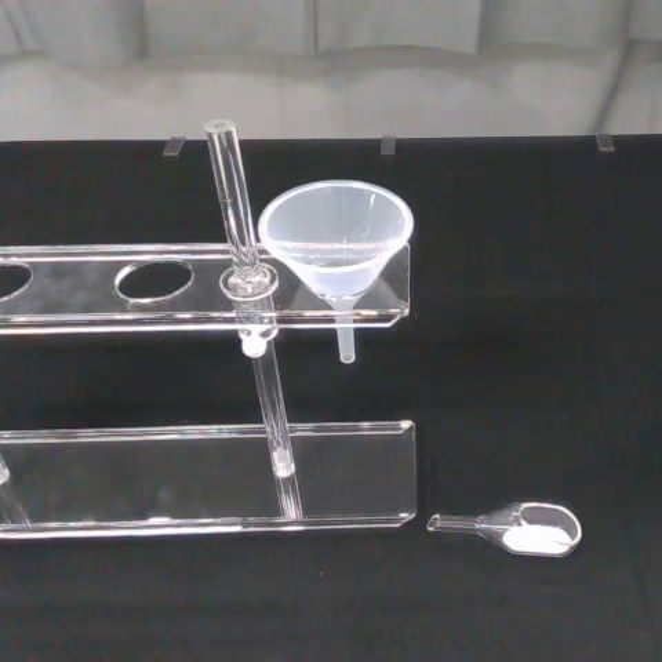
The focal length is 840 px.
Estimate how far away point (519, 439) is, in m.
0.665
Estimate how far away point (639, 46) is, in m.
1.221
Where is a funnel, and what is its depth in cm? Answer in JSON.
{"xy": [335, 231], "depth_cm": 52.1}
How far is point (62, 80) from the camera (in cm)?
122.9
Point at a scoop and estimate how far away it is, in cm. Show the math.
Pixel: (531, 530)
Endpoints: (429, 522), (581, 532)
Size in the image = sqrt((581 - 429)^2 + (532 - 522)^2) = 152 px
Actual size: about 10.7 cm
Depth = focal length * actual size / size in the image = 840 * 10.7 / 152 = 59.1 cm
